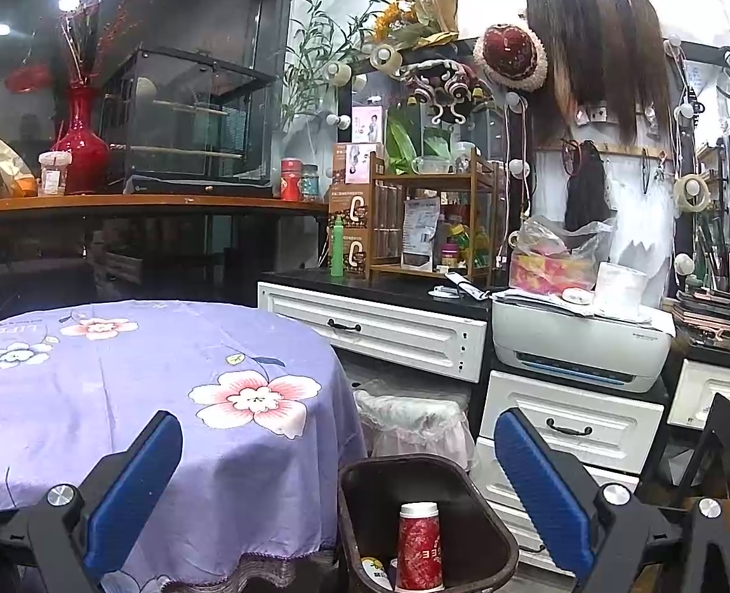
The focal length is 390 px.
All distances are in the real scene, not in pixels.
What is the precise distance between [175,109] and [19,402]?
1.189m

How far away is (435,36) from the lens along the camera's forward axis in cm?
109.3

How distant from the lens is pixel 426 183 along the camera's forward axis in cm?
115.2

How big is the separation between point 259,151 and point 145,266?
954 millimetres

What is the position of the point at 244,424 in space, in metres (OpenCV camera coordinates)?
(-0.125, 0.134, 0.380)

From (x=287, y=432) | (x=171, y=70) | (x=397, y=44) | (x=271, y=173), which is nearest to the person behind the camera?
(x=287, y=432)

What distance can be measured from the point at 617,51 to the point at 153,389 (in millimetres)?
1434

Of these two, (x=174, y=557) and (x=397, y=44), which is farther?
(x=397, y=44)

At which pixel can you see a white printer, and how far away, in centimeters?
[578,348], 71.5 centimeters

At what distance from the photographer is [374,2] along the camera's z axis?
126.8 centimetres

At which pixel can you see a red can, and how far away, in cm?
[420,546], 54.3 cm

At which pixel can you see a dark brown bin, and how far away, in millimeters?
(491,531), 452 millimeters

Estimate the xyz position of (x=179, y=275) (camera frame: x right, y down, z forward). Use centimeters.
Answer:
(-100.7, -12.0, 196.3)

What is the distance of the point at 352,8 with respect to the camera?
136.0cm

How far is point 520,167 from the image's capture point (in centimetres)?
108.2

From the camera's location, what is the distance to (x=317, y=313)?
1166 millimetres

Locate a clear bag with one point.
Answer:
(414, 419)

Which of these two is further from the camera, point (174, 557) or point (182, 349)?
point (182, 349)

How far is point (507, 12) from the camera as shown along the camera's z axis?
105.4cm

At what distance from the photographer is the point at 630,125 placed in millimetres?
892

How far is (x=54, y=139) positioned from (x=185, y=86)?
67.3cm
